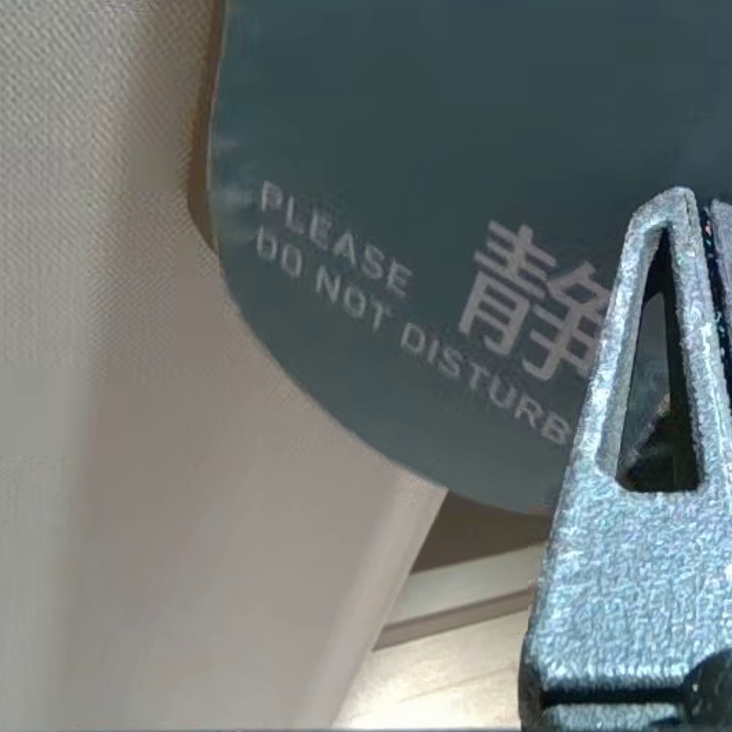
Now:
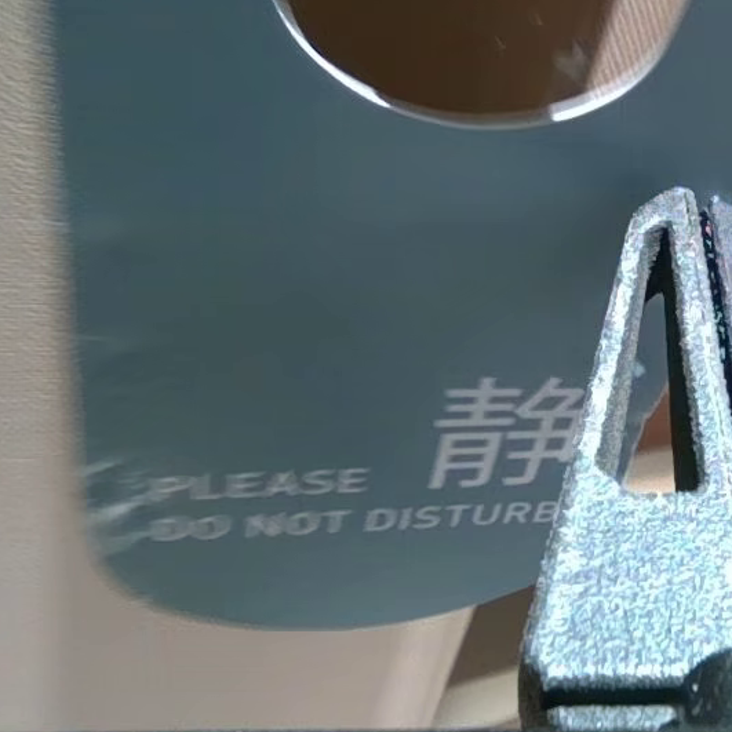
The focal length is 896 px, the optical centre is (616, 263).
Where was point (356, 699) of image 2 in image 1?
[355, 545]
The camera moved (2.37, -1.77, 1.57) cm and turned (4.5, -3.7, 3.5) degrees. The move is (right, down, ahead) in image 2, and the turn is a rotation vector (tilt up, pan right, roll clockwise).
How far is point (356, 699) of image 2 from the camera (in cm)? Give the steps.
Same point in image 1: (355, 545)
Lens distortion: small
Corrected for the turn = (355, 545) rotated by (-4.5, 3.7, -3.5) degrees = (430, 633)
Parallax in x = 430 - 356 = 74 px
Pixels from centre = 430 - 616 = -186 px
Depth = (focal length * move right - pixels from centre * move ahead) / parallax = (896 * 2.37 - (-186) * 1.57) / 74 = (2123.52 - (-292.02)) / 74 = 2415.54 / 74 = 32.6 cm
